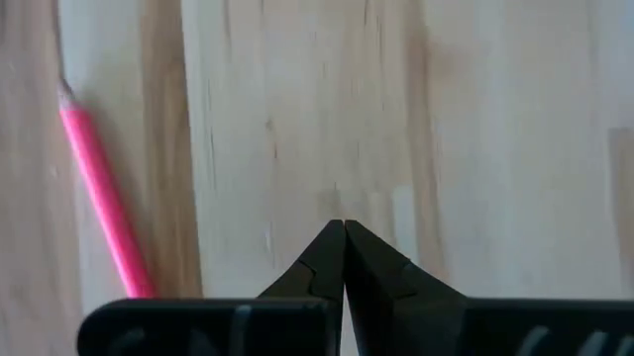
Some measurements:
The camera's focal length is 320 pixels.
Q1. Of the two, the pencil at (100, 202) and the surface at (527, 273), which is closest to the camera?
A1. The pencil at (100, 202).

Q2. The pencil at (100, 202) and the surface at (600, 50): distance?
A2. 8.6 inches.

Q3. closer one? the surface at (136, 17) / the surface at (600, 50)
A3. The surface at (136, 17).

